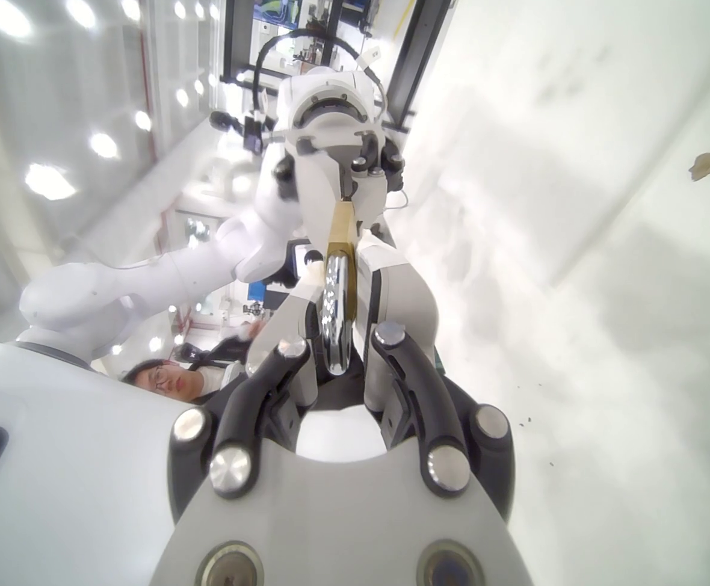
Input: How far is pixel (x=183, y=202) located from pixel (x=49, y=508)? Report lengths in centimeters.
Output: 581.2 centimeters.
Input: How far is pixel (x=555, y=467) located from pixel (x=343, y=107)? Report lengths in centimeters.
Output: 30.2 centimeters.
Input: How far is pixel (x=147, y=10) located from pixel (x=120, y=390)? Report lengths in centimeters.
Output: 571.9 centimeters.
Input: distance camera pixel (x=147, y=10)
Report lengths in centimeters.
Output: 337.3 centimeters.
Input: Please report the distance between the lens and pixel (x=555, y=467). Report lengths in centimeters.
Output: 18.5 centimeters.
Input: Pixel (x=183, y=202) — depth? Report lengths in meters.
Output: 4.950 meters.
